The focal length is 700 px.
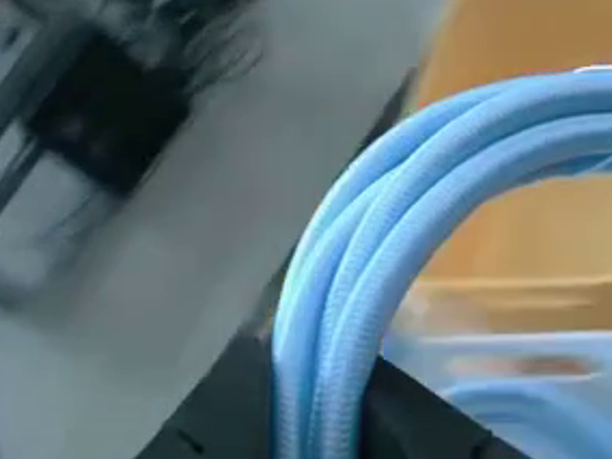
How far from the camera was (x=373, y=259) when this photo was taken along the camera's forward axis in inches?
3.74

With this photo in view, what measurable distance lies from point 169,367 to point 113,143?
102.1cm

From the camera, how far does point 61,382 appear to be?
7.690 feet

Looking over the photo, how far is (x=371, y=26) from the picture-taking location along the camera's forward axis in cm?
237.2

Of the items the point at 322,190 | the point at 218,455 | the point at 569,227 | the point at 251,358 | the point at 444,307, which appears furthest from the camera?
the point at 322,190

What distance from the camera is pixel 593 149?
0.358ft

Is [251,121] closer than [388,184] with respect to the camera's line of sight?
No

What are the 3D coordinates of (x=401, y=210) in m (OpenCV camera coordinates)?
(0.013, -0.003, 0.099)

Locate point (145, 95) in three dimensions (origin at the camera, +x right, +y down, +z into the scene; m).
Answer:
(-0.628, -0.518, 2.693)

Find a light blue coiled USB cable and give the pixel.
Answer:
(569,162)

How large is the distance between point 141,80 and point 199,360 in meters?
1.22

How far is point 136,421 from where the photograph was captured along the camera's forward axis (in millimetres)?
1991

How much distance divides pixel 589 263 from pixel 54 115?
2441 millimetres

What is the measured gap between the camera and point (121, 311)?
2.35 metres

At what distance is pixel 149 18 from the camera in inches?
132.04

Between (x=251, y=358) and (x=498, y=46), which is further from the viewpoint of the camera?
(x=498, y=46)

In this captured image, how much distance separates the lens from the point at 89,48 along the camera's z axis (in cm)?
252.8

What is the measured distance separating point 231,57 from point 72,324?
126.2 cm
